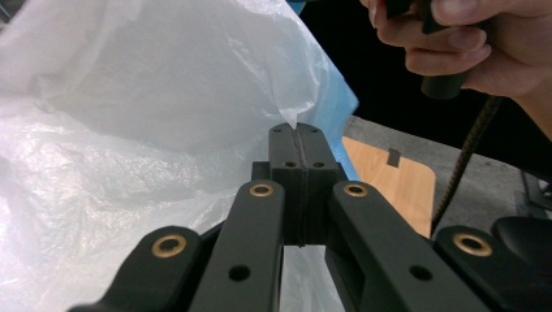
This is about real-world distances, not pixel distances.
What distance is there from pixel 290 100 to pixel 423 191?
1.372 feet

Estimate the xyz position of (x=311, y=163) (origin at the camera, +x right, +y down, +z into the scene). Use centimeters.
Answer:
(1.2, 0.3, 9.0)

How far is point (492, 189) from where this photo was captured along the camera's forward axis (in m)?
1.396

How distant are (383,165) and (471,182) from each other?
1.229m

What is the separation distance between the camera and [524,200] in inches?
52.93

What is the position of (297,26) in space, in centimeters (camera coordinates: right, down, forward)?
(1.1, -6.2, 13.5)

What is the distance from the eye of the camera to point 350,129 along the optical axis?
1.665 meters

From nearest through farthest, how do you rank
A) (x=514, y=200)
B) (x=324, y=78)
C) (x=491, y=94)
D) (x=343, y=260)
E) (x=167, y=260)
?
1. (x=167, y=260)
2. (x=343, y=260)
3. (x=324, y=78)
4. (x=491, y=94)
5. (x=514, y=200)

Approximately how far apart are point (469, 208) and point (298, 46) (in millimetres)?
1494

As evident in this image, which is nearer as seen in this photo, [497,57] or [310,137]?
[310,137]

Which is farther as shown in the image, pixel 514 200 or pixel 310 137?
pixel 514 200

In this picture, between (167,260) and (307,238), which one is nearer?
(167,260)

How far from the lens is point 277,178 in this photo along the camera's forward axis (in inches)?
3.45

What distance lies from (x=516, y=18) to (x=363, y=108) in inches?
49.71

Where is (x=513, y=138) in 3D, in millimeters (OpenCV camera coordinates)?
(990, -70, 1157)

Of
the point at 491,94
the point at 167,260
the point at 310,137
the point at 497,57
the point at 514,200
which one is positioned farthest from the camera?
the point at 514,200

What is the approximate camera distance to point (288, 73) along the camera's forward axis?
0.445 ft

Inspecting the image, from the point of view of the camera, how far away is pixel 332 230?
81 millimetres

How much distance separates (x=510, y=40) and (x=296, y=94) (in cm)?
12.1

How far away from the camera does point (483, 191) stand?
1.378m

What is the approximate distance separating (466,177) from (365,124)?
1.973ft

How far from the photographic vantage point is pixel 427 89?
0.618ft

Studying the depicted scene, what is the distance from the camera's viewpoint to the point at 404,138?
1.650 meters
